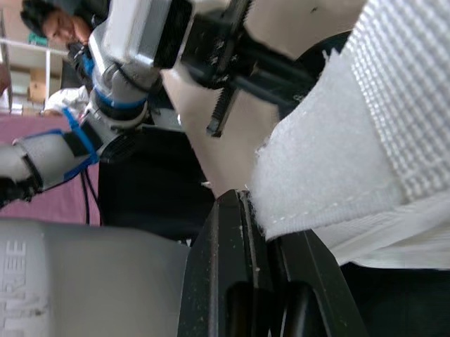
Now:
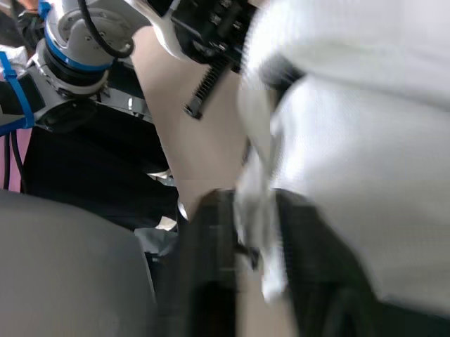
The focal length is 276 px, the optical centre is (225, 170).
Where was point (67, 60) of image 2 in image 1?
[113, 103]
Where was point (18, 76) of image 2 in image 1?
[80, 124]
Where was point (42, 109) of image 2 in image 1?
[102, 146]
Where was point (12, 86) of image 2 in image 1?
[76, 133]
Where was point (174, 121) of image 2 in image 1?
[205, 138]
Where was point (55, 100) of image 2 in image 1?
[110, 136]
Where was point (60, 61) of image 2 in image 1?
[108, 104]
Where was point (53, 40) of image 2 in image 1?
[101, 89]
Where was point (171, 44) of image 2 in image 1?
[186, 80]
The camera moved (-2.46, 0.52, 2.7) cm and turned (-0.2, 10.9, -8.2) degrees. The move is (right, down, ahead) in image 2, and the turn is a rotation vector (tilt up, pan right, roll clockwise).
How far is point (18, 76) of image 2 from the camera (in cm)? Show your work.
In image 1: (80, 124)
Lens distortion: small
Without the rotation = (80, 124) rotated by (0.2, -10.9, 8.2) degrees = (14, 90)
Disparity in y = 90 - 76 = 14 px
Pixels from centre = 90 - 170 = -80 px
Depth = (focal length * move down - pixels from centre * move ahead) / disparity = (276 * 0.52 - (-80) * 2.7) / 14 = (143.52 - (-216)) / 14 = 359.52 / 14 = 25.7 cm
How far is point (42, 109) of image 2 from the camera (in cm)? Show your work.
In image 1: (102, 146)
Lens distortion: small
Without the rotation = (102, 146) rotated by (0.2, -10.9, 8.2) degrees = (38, 119)
Disparity in y = 119 - 109 = 10 px
Pixels from centre = 119 - 170 = -51 px
Depth = (focal length * move down - pixels from centre * move ahead) / disparity = (276 * 0.52 - (-51) * 2.7) / 10 = (143.52 - (-137.7)) / 10 = 281.22 / 10 = 28.1 cm
